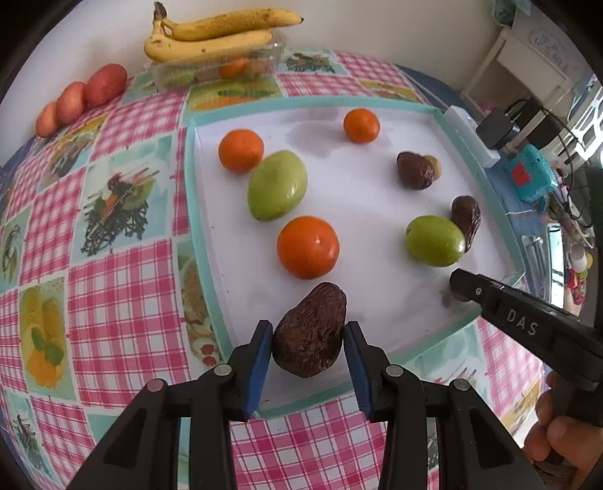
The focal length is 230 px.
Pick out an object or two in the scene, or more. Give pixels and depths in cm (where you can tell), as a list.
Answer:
- clear plastic box (218, 69)
- bananas (214, 36)
- orange (308, 247): 13.0 cm
- white tray (377, 103): 19.8 cm
- wrinkled dark avocado (309, 330): 11.1 cm

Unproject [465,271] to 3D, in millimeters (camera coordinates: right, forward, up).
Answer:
(123, 148, -5)

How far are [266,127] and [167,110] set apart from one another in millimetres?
131

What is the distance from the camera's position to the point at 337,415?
0.439 ft

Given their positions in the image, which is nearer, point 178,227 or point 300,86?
point 178,227

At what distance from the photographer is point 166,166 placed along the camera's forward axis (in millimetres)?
170

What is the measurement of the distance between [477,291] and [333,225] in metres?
0.12

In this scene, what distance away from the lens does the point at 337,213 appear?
0.17m

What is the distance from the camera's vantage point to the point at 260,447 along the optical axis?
119 millimetres

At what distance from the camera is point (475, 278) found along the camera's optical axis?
13.6 cm

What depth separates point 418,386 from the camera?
0.06 m

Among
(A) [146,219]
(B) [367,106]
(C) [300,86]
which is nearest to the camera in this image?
(A) [146,219]

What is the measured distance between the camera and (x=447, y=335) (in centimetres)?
13.5

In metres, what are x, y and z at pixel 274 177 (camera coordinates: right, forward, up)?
(-0.019, 0.136, 0.055)

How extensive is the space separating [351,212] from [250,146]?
9.2 cm

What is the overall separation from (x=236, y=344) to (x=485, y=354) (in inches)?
8.92

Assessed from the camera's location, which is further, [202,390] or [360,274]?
[360,274]

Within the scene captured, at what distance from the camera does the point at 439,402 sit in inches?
2.41
